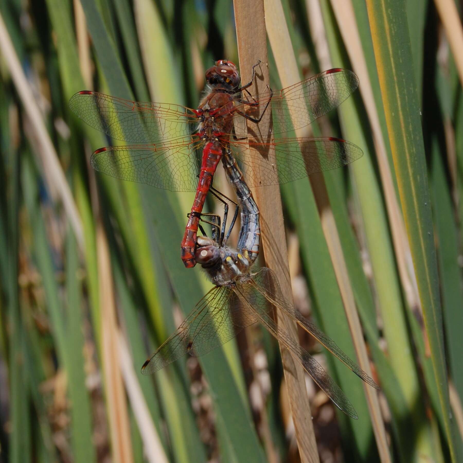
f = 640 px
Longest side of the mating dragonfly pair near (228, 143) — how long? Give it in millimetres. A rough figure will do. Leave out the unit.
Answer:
69
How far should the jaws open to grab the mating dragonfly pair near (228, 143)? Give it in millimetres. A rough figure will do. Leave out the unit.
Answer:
49
